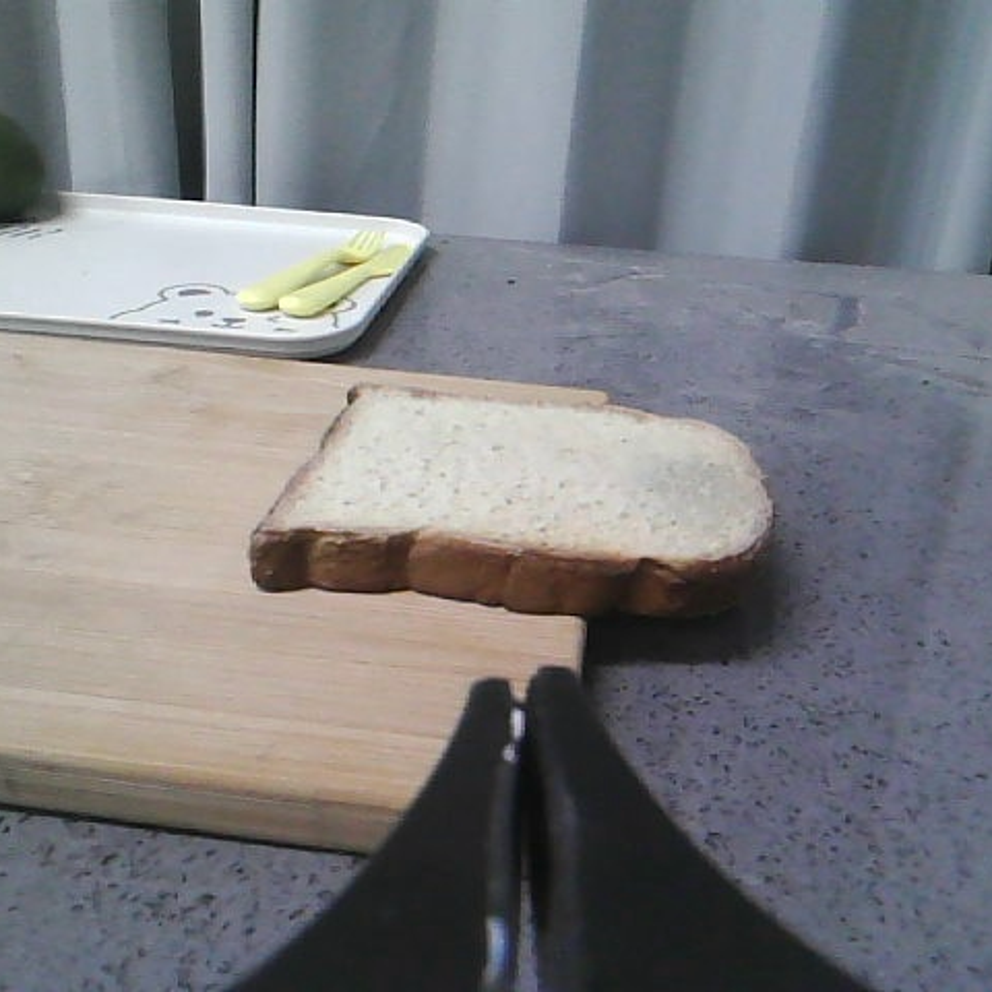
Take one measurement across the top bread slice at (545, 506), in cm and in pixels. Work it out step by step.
True size: about 13.5 cm
Edge pixels: (289, 485), (770, 526)
Apparent size = sqrt((770 - 289)^2 + (526 - 485)^2) = 483 px
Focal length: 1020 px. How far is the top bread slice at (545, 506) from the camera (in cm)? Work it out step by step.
Depth = focal length * true size / apparent size = 1020 * 13.5 / 483 = 28.5 cm
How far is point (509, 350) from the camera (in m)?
0.507
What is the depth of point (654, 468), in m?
0.311
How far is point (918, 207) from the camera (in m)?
0.720
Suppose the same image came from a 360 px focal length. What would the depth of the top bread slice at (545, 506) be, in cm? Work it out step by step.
Depth = focal length * true size / apparent size = 360 * 13.5 / 483 = 10.1 cm
